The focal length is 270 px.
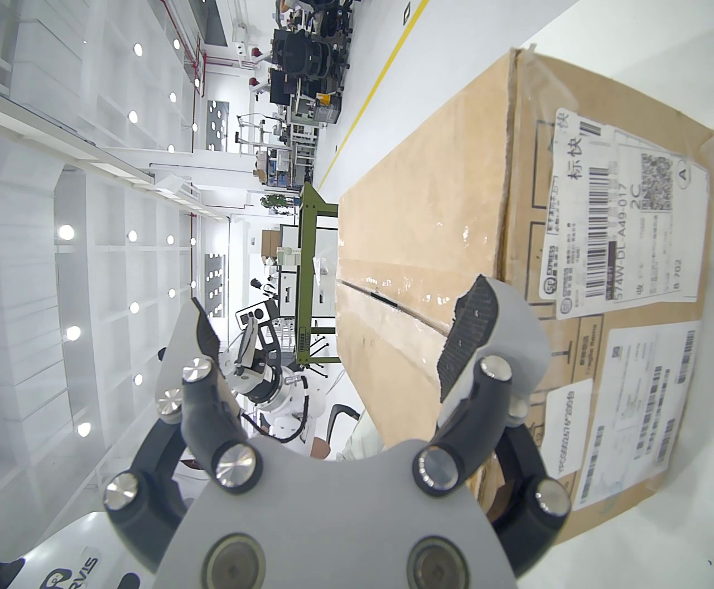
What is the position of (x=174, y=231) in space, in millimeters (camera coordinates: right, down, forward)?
(-4065, -1260, 6229)

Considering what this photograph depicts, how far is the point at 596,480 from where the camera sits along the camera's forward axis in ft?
0.420

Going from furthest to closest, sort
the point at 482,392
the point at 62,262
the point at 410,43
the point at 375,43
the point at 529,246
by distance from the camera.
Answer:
the point at 62,262 → the point at 375,43 → the point at 410,43 → the point at 529,246 → the point at 482,392

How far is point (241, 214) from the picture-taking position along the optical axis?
6.293m

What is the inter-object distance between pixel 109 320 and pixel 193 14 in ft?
20.940

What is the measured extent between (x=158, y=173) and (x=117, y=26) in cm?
234.8

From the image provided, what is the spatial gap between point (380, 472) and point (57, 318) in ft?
18.413

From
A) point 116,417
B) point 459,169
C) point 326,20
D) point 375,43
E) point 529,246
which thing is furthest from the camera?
point 116,417

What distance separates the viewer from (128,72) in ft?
13.580

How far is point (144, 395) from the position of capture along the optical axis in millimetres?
5197

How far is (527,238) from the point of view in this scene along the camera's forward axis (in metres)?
0.099

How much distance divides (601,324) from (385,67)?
2737mm

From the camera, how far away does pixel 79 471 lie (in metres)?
3.757

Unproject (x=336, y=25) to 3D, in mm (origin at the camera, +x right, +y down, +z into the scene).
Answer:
(-102, -3035, 2913)

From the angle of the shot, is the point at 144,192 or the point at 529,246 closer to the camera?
the point at 529,246

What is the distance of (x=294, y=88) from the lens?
3385 mm

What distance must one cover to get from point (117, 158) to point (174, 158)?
99.5 cm

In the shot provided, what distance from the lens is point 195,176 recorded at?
525.3 cm

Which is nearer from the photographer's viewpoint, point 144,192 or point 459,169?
point 459,169

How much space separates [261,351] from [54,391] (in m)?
5.422

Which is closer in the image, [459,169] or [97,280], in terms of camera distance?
[459,169]

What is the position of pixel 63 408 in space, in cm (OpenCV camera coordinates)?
(-425.0, 186.9, 369.4)

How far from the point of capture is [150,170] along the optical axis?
4.926 metres
